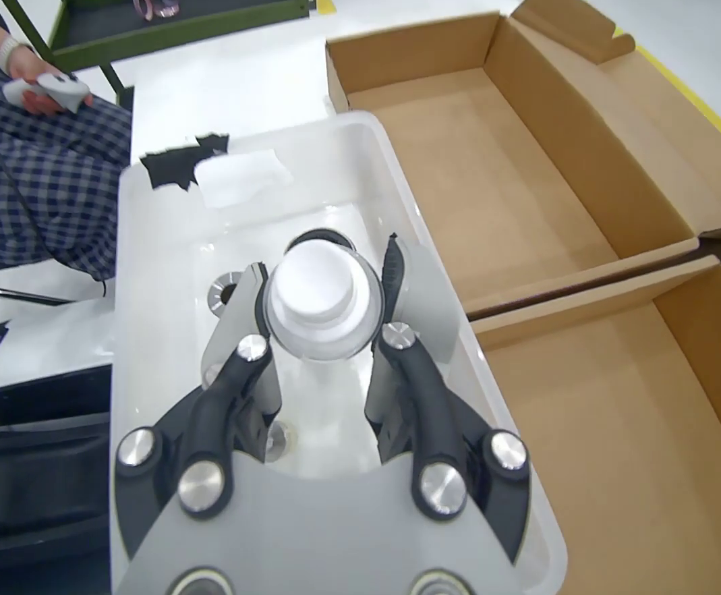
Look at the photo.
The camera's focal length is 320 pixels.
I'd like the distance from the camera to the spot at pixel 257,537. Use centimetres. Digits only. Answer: 5.4
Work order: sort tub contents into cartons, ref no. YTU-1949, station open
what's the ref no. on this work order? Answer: YTU-1949
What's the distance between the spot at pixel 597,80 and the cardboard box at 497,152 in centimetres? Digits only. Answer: 17.1
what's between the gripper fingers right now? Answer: A round, white-topped object that looks like a capped bottle or container seen from above.
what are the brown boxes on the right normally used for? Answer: Cardboard boxes are normally used for packing, storing or shipping items.
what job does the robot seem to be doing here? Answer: It looks like a pick-and-place job, handling items over a translucent plastic tub with empty boxes alongside.
